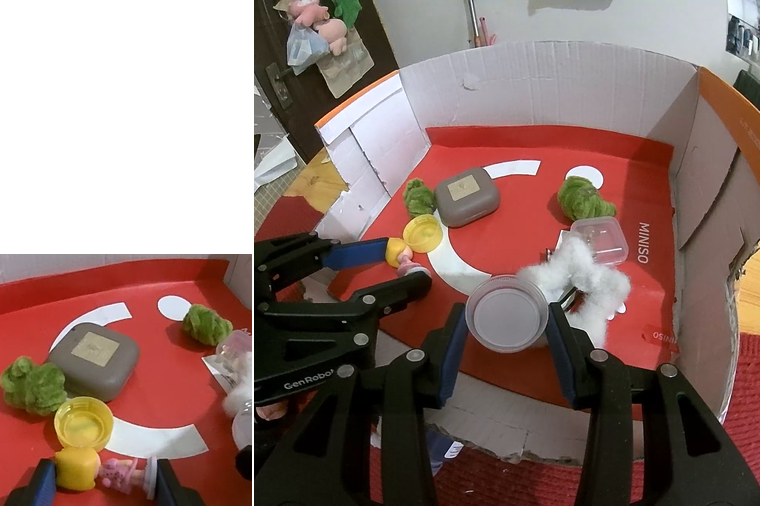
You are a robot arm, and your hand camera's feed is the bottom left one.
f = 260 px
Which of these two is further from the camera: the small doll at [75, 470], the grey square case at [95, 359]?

The grey square case.

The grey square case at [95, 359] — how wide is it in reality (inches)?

1.9 in.

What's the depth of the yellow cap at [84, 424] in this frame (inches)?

5.4 in.

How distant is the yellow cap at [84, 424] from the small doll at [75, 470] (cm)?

3.1 cm.

